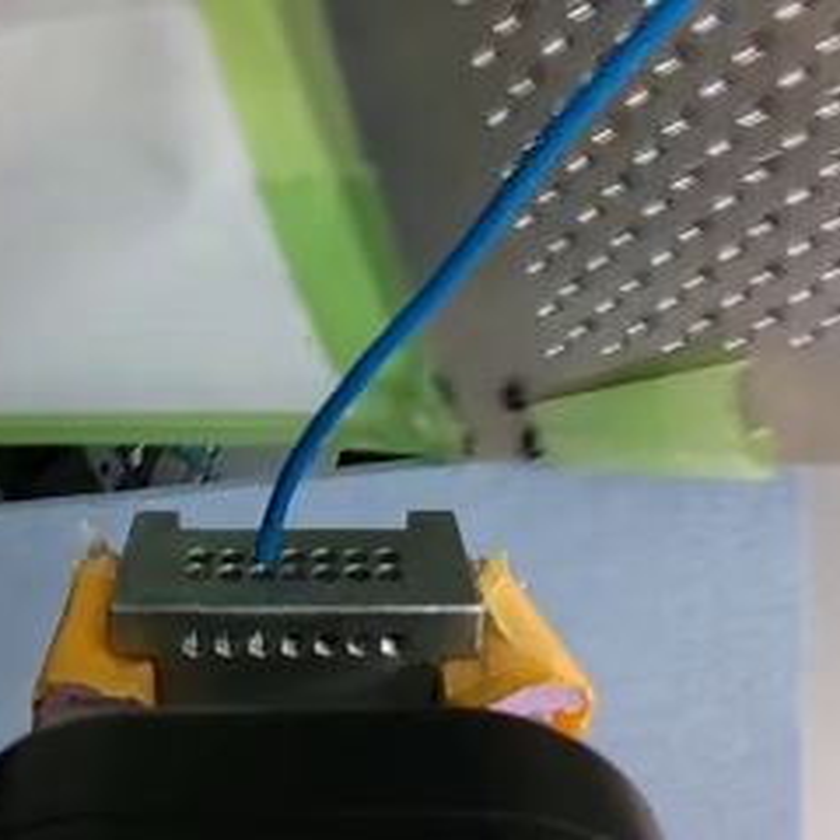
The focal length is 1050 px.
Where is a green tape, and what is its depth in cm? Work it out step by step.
Pixel: (659, 428)
Opposite edges: (550, 460), (745, 420)
Size in the image = √((745 − 550)² + (460 − 420)²) = 199 px
Actual size ≈ 7.5 cm
Depth = focal length × actual size / size in the image = 1050 × 7.5 / 199 = 39.6 cm
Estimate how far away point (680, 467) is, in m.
0.405
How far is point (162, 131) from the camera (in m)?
0.363
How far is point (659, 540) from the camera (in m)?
0.466
